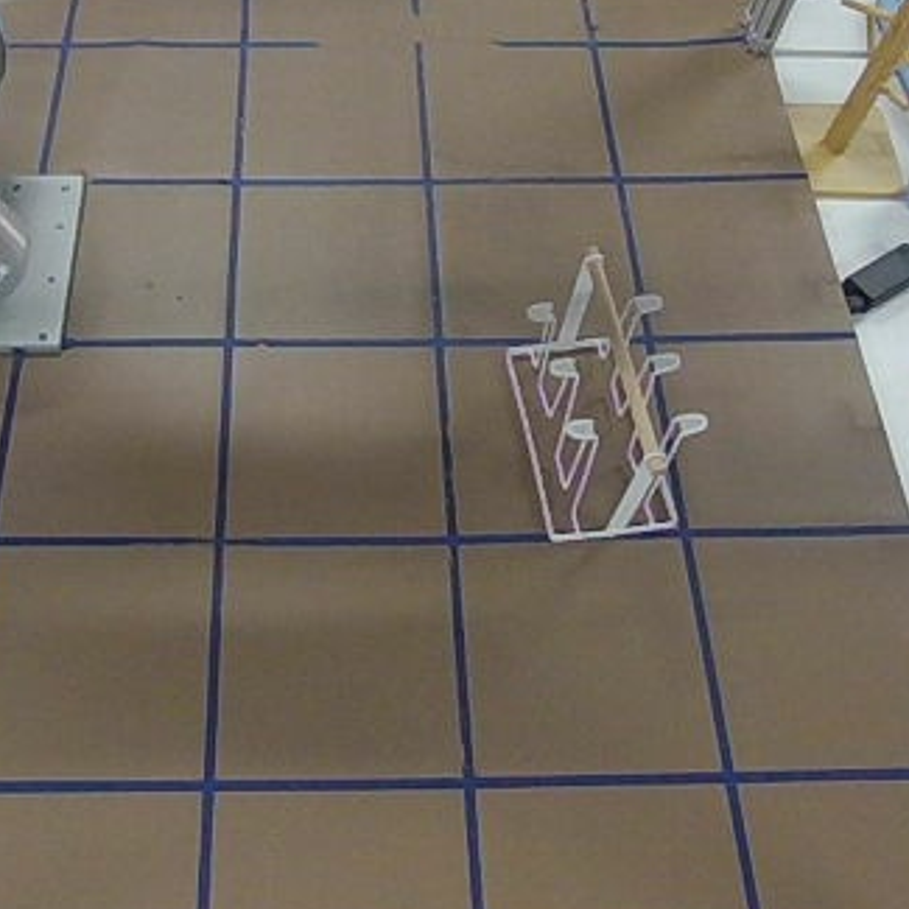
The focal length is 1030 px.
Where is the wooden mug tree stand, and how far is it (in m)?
(840, 149), 1.395 m
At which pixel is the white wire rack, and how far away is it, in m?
(602, 448), 1.110 m
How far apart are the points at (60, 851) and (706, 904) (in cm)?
56.7
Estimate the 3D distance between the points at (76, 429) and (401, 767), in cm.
49.1
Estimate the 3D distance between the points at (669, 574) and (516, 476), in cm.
18.1
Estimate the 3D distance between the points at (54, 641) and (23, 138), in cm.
67.4
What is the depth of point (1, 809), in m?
0.94
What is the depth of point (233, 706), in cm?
97.9
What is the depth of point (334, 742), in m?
0.96
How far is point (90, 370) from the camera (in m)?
1.16
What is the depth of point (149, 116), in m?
1.35
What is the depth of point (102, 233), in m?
1.26
